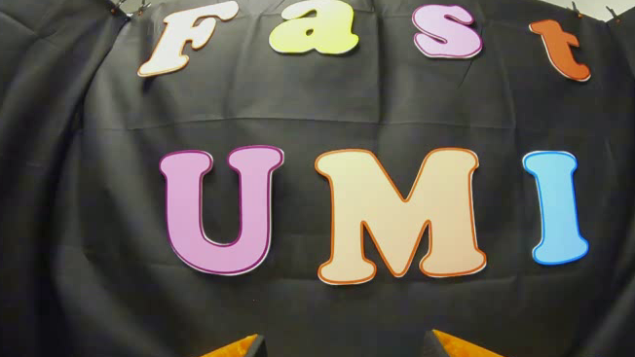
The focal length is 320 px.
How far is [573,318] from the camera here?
451 mm

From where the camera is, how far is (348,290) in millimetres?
564

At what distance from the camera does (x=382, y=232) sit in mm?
579

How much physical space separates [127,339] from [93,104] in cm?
84.5

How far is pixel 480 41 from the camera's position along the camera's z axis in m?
0.701

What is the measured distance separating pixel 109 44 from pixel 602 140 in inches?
68.38

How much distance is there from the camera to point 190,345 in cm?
59.5

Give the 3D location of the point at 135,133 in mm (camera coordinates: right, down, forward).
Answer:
(-519, -154, 775)

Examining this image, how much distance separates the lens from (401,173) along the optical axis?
61.0 centimetres

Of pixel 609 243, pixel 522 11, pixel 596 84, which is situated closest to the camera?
pixel 609 243

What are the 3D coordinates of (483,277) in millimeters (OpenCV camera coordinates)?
(324, 218, 518)

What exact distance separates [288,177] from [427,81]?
0.418 metres

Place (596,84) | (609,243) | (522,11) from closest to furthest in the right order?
(609,243) < (596,84) < (522,11)

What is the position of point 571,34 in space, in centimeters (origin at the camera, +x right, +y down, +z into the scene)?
(78.8, -56.1, 64.5)

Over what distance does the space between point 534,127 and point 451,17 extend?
1.536 feet

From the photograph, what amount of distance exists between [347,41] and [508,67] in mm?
435

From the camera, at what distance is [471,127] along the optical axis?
2.015 ft

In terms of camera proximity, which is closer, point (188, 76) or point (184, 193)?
point (184, 193)

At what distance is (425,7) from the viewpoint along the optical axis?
0.792m

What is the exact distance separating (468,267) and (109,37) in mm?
1565

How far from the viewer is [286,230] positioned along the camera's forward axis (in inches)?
24.12

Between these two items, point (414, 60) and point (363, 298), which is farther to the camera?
point (414, 60)

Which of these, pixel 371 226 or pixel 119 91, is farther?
pixel 119 91
